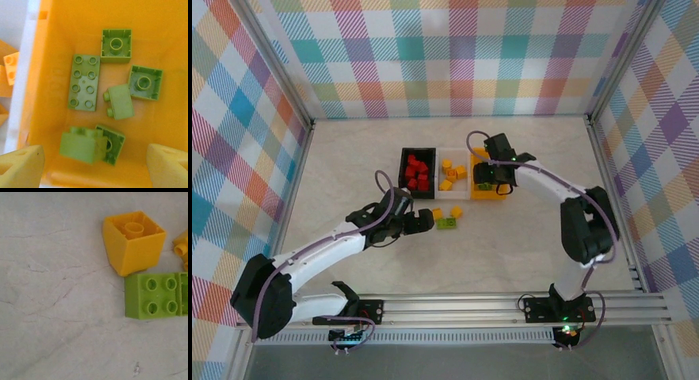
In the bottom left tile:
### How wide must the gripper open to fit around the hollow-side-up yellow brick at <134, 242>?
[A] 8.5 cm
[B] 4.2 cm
[B] 4.2 cm

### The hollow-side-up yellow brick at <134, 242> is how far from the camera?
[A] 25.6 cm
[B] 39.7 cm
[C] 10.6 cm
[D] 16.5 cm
[D] 16.5 cm

